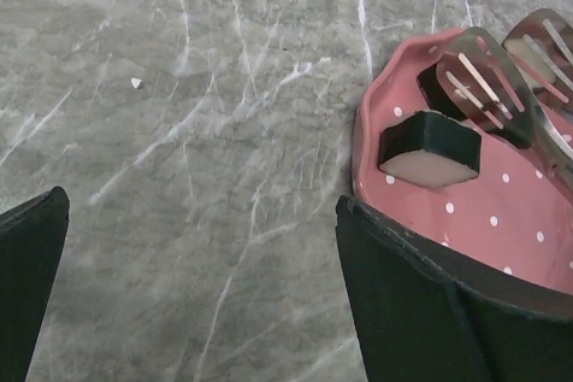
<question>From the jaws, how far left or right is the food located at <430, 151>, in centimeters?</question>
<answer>right 11.2</answer>
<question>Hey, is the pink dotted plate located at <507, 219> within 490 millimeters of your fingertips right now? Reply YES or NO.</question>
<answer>YES</answer>
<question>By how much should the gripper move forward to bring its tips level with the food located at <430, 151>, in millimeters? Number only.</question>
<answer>70</answer>
